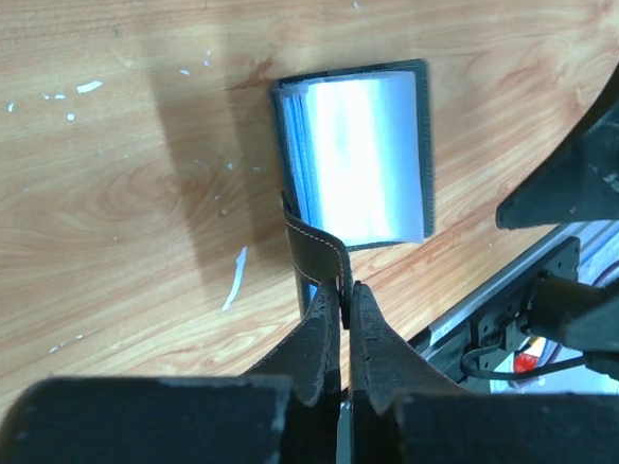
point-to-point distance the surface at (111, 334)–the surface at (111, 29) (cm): 12.4
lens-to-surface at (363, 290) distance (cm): 13.2
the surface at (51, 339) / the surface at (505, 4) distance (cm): 35.1
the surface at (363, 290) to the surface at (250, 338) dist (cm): 13.2
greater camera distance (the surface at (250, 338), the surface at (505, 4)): surface at (505, 4)
